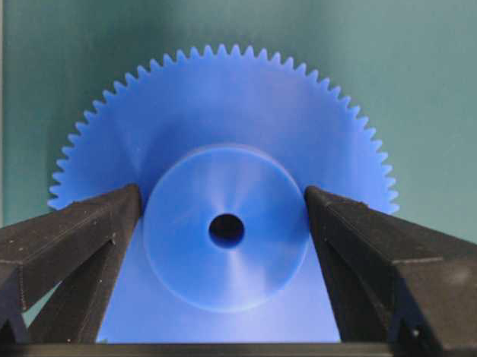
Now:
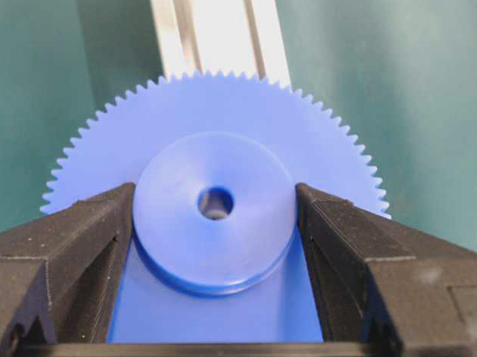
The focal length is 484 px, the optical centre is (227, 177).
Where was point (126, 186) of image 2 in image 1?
moved
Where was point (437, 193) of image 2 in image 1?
out of view
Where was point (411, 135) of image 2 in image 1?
out of view
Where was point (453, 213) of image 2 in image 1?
out of view
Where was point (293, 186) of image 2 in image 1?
moved
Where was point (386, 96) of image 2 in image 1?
out of view
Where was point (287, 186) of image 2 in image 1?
moved
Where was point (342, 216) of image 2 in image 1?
on the gripper
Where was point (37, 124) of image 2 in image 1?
out of view
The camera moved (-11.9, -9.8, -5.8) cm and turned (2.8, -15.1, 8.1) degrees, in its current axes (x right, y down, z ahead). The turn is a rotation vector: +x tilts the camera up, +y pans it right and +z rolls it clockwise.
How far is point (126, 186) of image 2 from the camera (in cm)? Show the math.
In image 1: it moved, so can't triangulate
Depth by eye ≈ 16.3 cm
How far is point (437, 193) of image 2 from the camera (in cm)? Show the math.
In image 1: out of view, so can't triangulate
Depth by eye ≈ 23.5 cm
